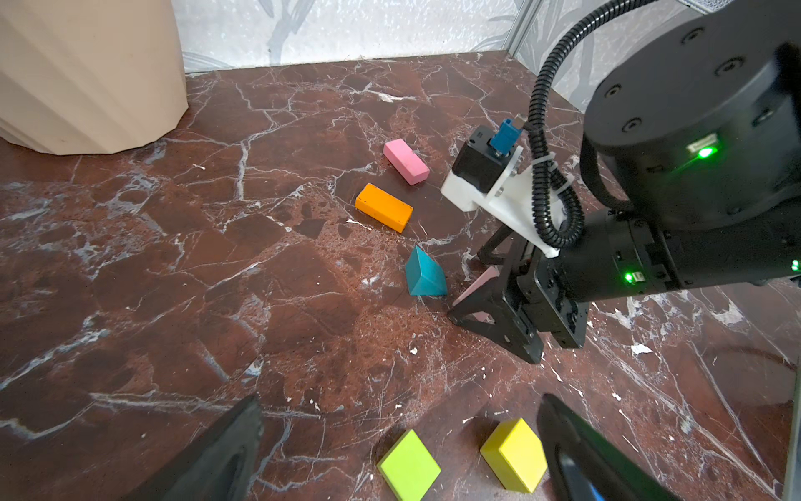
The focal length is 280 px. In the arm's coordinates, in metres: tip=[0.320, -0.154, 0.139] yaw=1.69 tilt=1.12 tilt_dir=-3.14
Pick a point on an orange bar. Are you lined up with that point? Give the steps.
Orange bar: pixel (384, 208)
Where the gripper would land if lowered vertically: (354, 444)
Offset right in the picture ≈ 0.013 m
Offset up in the picture ≈ 0.197 m
Picture right, in the arm's axes = (cos(yaw), sin(yaw)) = (cos(1.69), sin(1.69)) = (-0.119, 0.993)
Picture up, in the arm's axes = (-sin(yaw), cos(yaw)) = (-0.993, -0.119)
Move = offset right * picture right + offset up * picture up = 0.013 * (-0.119, 0.993) + 0.197 * (-0.993, -0.119) = (-0.197, -0.011) m
New position = tip + move = (0.320, -0.154) + (-0.197, -0.011) = (0.123, -0.165) m
Length of the move = sqrt((-0.197)^2 + (-0.011)^2) = 0.197 m
Lined up (within 0.02 m)? 0.197 >= 0.02, so no
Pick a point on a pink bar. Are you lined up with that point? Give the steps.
Pink bar: pixel (406, 161)
Where the gripper would land if lowered vertically: (354, 444)
Offset right in the picture ≈ 0.039 m
Offset up in the picture ≈ 0.276 m
Picture right, in the arm's axes = (cos(yaw), sin(yaw)) = (cos(1.69), sin(1.69)) = (-0.119, 0.993)
Picture up, in the arm's axes = (-sin(yaw), cos(yaw)) = (-0.993, -0.119)
Move = offset right * picture right + offset up * picture up = 0.039 * (-0.119, 0.993) + 0.276 * (-0.993, -0.119) = (-0.279, 0.006) m
New position = tip + move = (0.320, -0.154) + (-0.279, 0.006) = (0.041, -0.148) m
Length of the move = sqrt((-0.279)^2 + 0.006^2) = 0.279 m
Lined up (within 0.02 m)? 0.279 >= 0.02, so no
